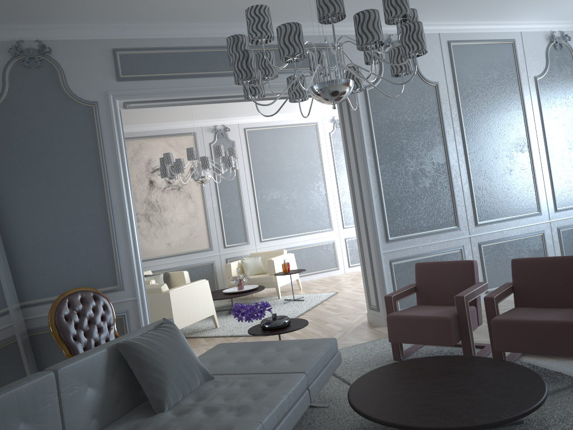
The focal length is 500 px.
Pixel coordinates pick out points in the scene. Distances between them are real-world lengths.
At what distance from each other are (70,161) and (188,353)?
2.01 metres

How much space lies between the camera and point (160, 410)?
211cm

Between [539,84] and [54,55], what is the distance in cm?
465

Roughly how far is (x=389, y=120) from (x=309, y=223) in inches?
150

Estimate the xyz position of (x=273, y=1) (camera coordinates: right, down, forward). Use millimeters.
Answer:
(-100, -1558, 3785)

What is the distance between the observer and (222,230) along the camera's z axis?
7.70 m

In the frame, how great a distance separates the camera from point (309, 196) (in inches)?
323

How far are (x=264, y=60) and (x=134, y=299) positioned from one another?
207cm

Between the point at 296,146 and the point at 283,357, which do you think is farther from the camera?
the point at 296,146

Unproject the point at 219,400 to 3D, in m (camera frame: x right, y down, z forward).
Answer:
(-0.29, 0.85, 2.18)

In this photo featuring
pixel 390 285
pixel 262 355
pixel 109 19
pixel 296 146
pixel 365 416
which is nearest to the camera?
pixel 365 416

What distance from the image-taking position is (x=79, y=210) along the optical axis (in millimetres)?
3676

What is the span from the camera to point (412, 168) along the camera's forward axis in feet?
15.2

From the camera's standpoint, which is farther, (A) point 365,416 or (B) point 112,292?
(B) point 112,292

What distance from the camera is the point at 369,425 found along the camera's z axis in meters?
2.51

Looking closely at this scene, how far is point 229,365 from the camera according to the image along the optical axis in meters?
2.69

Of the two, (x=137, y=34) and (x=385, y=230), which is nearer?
(x=137, y=34)

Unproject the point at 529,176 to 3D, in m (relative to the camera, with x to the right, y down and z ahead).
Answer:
(2.50, -0.31, 5.10)

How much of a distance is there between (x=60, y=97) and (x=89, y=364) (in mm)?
2366

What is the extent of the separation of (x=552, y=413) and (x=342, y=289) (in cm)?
447

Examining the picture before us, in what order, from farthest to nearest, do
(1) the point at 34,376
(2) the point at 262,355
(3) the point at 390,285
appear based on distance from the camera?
(3) the point at 390,285, (2) the point at 262,355, (1) the point at 34,376

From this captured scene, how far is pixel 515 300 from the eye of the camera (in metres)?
3.20

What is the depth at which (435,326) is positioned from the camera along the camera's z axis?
3107mm
